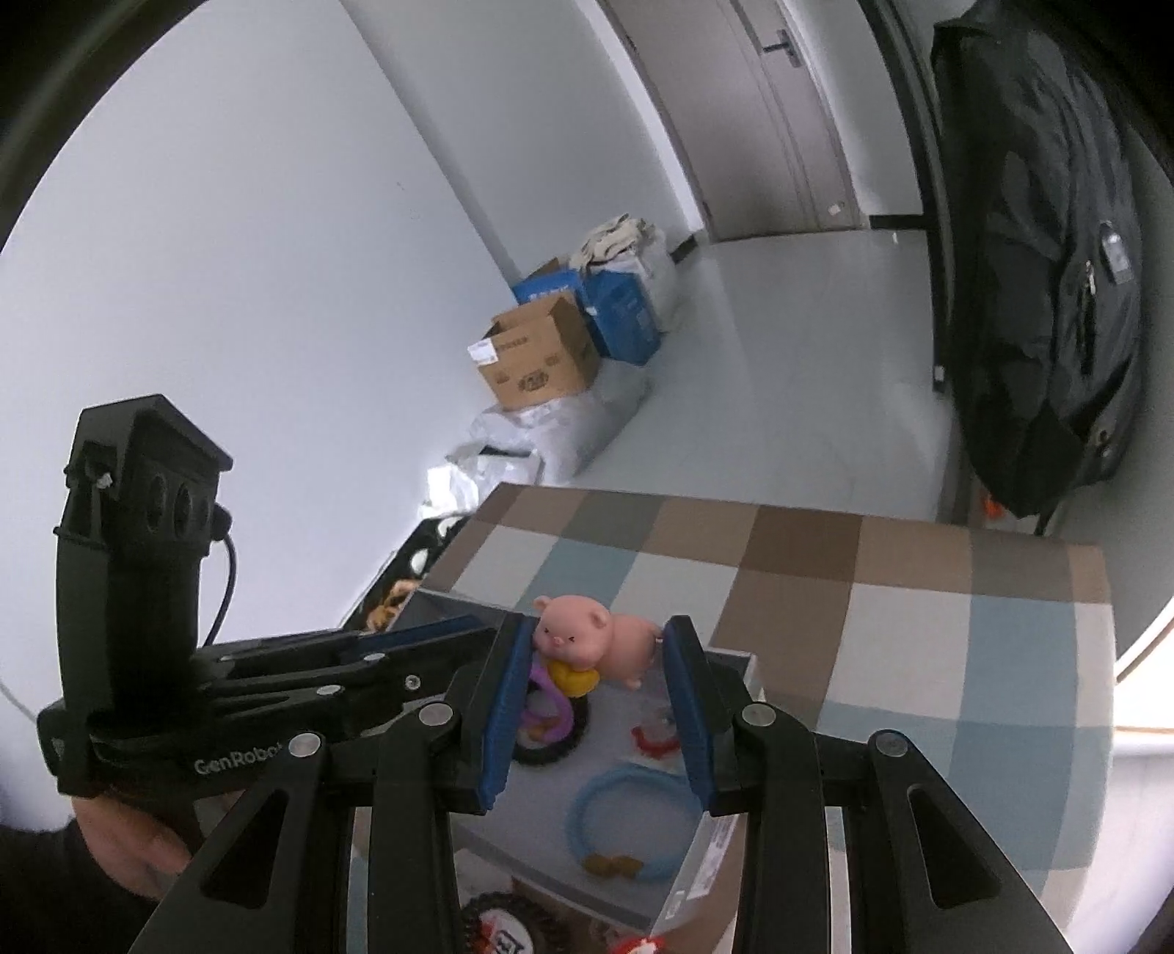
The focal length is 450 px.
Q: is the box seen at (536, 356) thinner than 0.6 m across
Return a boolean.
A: true
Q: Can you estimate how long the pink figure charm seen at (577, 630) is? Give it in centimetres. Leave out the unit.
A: 3.2
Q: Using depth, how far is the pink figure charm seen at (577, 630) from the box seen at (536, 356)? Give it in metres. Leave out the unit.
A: 1.026
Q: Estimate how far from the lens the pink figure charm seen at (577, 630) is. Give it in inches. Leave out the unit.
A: 4.3
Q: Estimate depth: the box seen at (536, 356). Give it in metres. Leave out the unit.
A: 1.042
